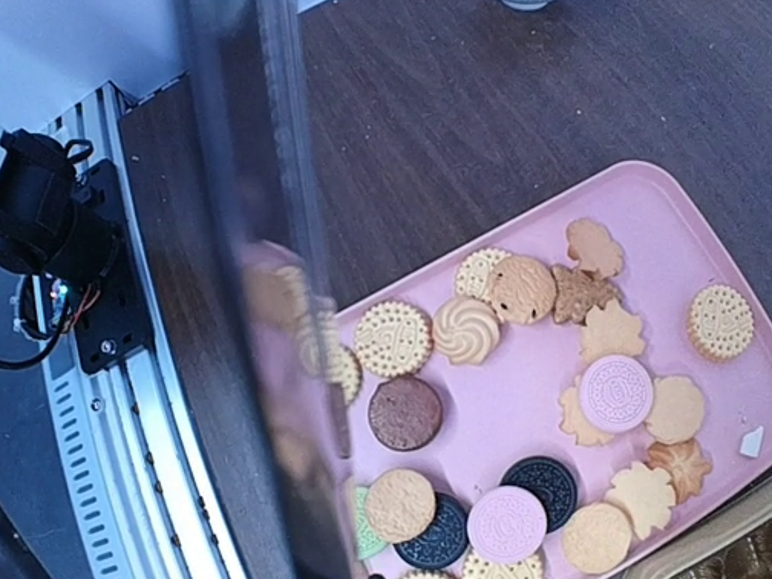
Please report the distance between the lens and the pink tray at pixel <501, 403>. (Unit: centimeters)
The camera is 29.6 cm from the pink tray at pixel <501, 403>.

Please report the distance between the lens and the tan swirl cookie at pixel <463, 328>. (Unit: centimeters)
The camera is 29.8 cm from the tan swirl cookie at pixel <463, 328>.

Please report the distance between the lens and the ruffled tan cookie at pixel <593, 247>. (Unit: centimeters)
The camera is 29.0 cm from the ruffled tan cookie at pixel <593, 247>.

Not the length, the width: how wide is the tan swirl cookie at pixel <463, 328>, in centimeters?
roughly 3.8 cm

